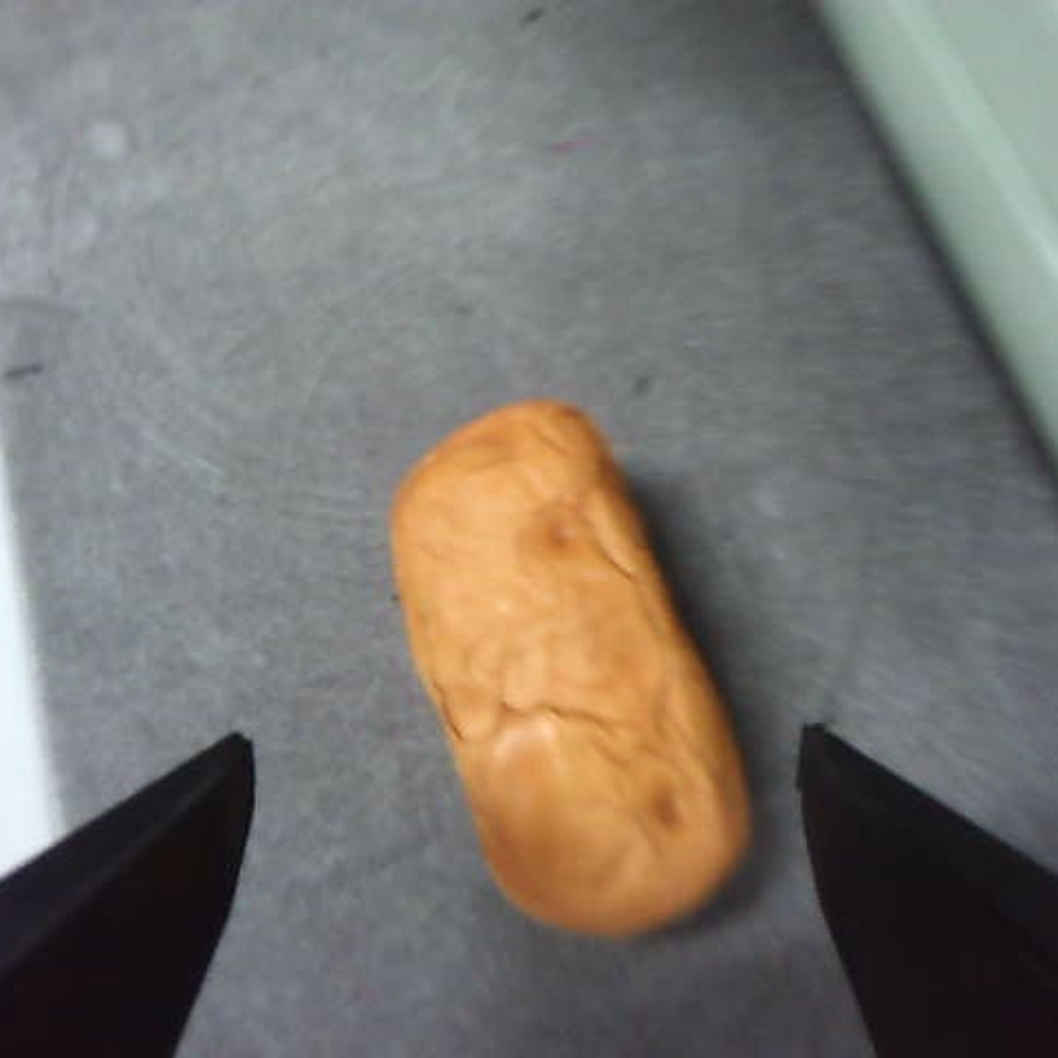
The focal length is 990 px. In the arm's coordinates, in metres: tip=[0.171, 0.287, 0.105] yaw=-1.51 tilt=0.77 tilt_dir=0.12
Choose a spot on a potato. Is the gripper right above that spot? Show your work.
Potato: at (560, 664)
Going straight down, the gripper lands at: (540, 799)
Gap right in the picture ~ 0.003 m
Gap up in the picture ~ 0.020 m
Picture right, in the arm's axes = (cos(yaw), sin(yaw)) = (cos(-1.51), sin(-1.51)) = (0.061, -0.998)
Picture up, in the arm's axes = (-sin(yaw), cos(yaw)) = (0.998, 0.061)
Move = gap right * picture right + gap up * picture up = 0.003 * (0.061, -0.998) + 0.020 * (0.998, 0.061) = (0.020, -0.002) m
Target = tip + move = (0.171, 0.287) + (0.020, -0.002) = (0.191, 0.285) m
Distance to move = sqrt(0.020**2 + (-0.002)**2) = 0.02010 m
Lined up (within 0.02 m)? 0.02010 >= 0.02, so no
